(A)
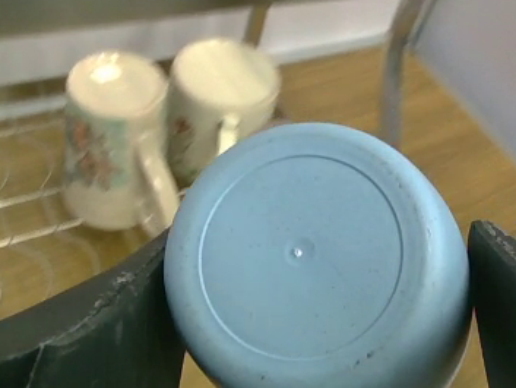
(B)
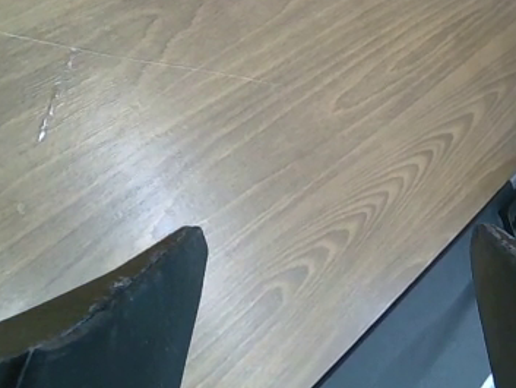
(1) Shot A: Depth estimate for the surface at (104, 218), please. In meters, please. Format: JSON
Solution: {"value_m": 0.533}
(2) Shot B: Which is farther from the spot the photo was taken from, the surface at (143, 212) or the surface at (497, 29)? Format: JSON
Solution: {"value": "surface at (497, 29)"}
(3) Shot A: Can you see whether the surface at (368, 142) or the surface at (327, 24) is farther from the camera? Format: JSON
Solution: {"value": "surface at (327, 24)"}
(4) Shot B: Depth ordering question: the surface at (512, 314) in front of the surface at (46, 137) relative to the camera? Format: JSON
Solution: {"value": true}
